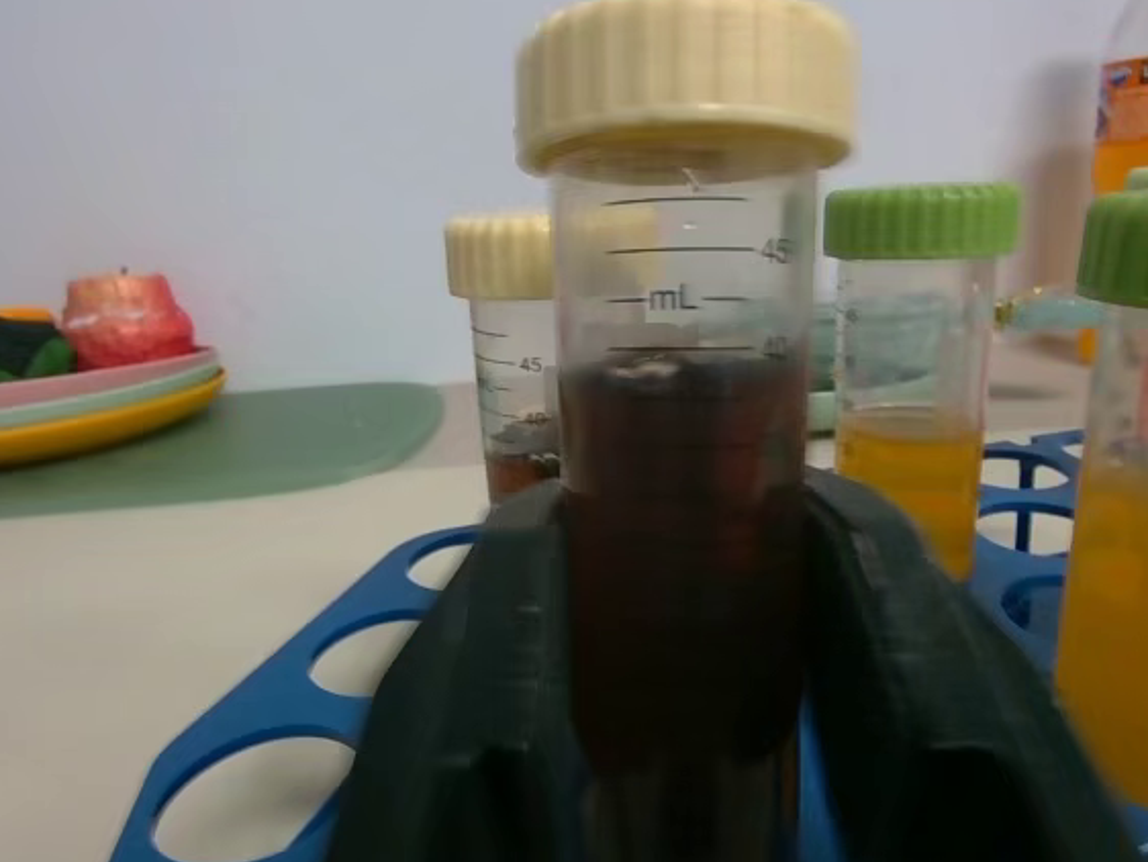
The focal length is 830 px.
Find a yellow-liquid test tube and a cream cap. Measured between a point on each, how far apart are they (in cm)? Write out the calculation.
Yellow-liquid test tube: at (916, 248), depth ≈ 13.5 cm
Cream cap: at (675, 58), depth ≈ 6.5 cm
Offset in the image plane ≈ 4.6 cm
Depth offset = 13.5 - 6.5 = 7.0 cm
Straight-line distance = √(offset in the image plane² + depth offset²) = √(4.6² + 7.0²) = 8.4 cm
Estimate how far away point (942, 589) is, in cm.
6.7
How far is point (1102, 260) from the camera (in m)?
0.09
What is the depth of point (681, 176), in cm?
7.2
